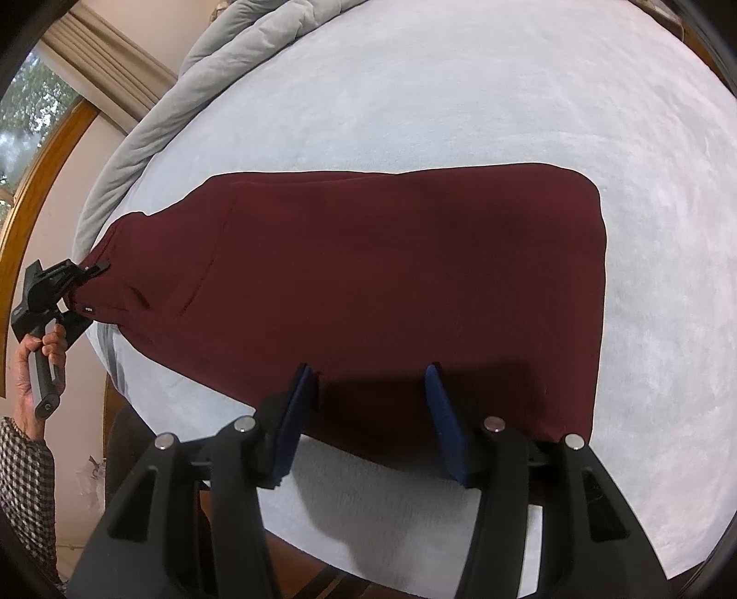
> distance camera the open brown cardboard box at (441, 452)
Not in the image.
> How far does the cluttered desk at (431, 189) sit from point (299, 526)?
Not in view.
> how far point (396, 87) from point (131, 349)
18.2 in.
> which one is more distant point (347, 538) or the pale blue bed at (507, 92)
The pale blue bed at (507, 92).
